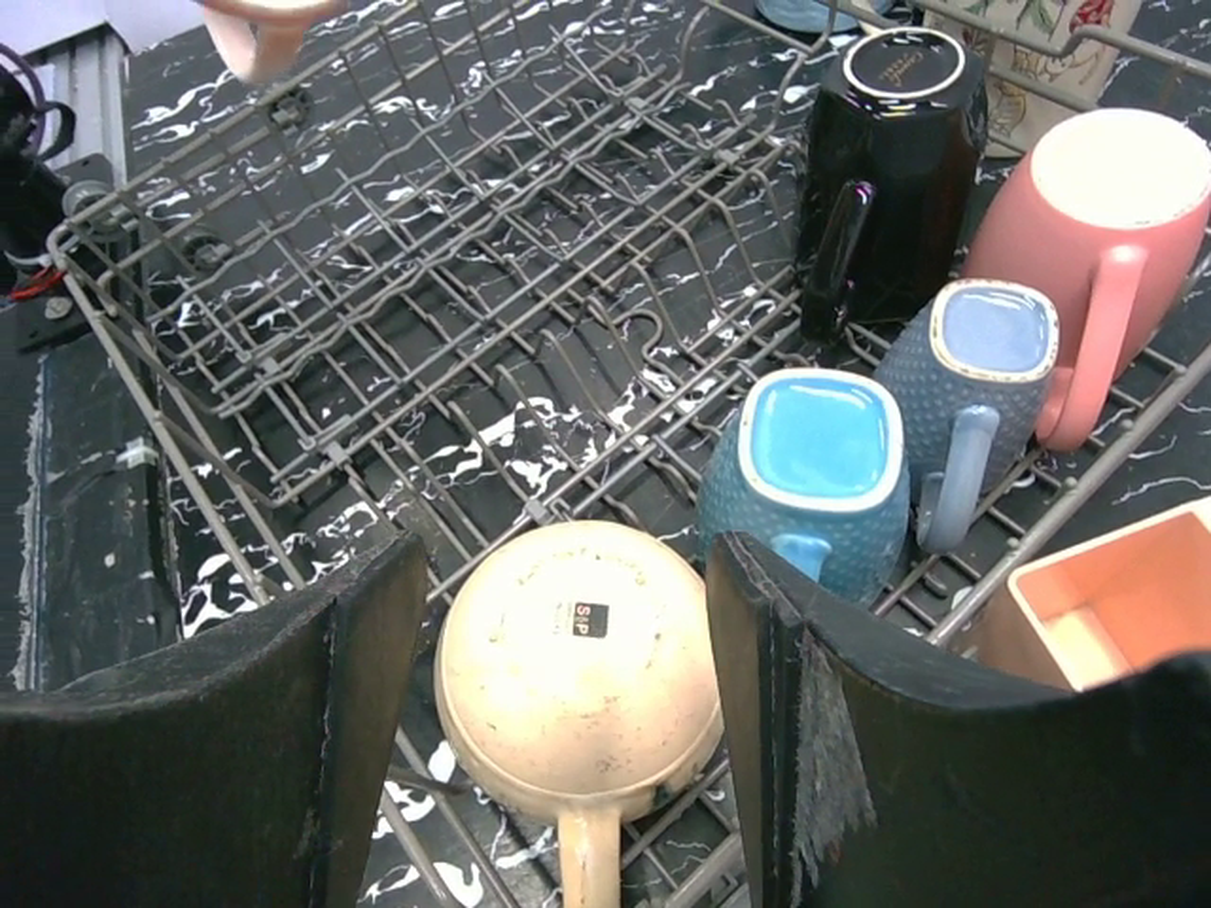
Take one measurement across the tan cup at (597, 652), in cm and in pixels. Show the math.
Physical span ≈ 9.3 cm
Edge pixels: (505, 803), (664, 546)
Span in pixels = sqrt((664 - 505)^2 + (803 - 546)^2) = 302 px
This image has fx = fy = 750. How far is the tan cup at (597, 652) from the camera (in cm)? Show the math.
Distance = focal length * physical span / span in pixels = 750 * 9.3 / 302 = 23.1 cm
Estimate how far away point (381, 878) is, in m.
0.294
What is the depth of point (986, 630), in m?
0.248
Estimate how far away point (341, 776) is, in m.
0.104
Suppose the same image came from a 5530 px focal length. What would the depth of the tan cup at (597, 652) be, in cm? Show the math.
Distance = focal length * physical span / span in pixels = 5530 * 9.3 / 302 = 170.3 cm
